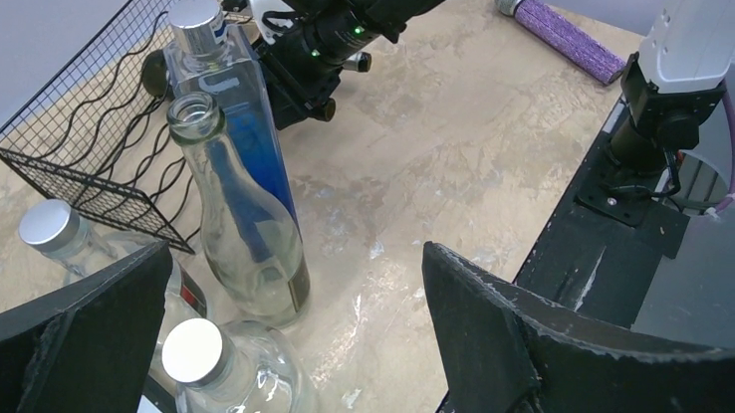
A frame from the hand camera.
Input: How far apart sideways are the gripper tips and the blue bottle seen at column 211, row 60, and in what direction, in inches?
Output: It comes to 2.4 inches to the left.
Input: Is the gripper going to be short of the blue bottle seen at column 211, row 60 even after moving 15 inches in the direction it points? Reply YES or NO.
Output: NO
